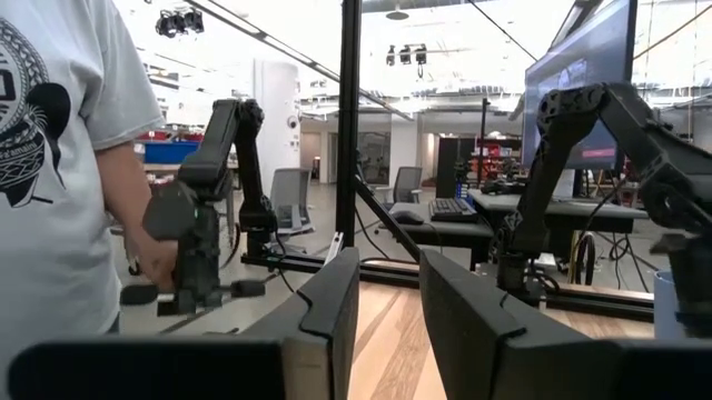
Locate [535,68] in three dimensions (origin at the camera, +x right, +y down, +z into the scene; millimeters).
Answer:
(691, -515, 1386)

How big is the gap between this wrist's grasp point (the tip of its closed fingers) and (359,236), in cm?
85.7

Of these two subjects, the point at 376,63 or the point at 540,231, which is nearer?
the point at 540,231

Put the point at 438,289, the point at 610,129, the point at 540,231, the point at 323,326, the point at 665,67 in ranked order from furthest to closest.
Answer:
the point at 665,67 > the point at 540,231 > the point at 610,129 > the point at 438,289 > the point at 323,326

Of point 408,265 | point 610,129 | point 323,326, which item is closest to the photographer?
point 323,326

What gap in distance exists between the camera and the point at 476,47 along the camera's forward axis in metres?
4.785

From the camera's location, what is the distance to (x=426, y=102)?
502.6 centimetres

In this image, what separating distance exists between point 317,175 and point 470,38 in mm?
2693

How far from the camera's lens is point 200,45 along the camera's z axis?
424.4cm

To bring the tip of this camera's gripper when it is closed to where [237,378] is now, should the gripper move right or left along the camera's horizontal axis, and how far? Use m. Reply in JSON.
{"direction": "left", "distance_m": 0.022}

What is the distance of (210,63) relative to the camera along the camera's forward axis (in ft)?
14.092

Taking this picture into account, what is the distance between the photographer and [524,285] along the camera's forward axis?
716 millimetres

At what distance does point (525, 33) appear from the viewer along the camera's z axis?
4274 mm

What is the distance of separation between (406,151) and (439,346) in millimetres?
5189

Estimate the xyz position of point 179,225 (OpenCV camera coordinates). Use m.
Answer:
(-0.216, 0.028, 0.443)

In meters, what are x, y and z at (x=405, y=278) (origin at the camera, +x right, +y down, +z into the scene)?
(0.109, 0.168, 0.801)

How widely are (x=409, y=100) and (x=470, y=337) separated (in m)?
5.232

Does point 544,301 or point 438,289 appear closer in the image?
point 438,289

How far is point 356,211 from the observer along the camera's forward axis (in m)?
0.865

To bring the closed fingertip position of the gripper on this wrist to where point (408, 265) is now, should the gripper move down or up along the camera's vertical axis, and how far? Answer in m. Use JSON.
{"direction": "down", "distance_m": 0.135}

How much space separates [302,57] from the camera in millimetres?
4414

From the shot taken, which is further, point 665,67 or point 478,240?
point 665,67

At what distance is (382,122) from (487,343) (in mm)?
5211

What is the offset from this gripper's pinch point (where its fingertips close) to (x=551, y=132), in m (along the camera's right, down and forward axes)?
(0.297, -0.128, 0.459)

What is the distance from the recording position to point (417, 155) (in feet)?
16.919

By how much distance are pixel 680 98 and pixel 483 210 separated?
14.176 feet

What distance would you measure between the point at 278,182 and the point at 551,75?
2636mm
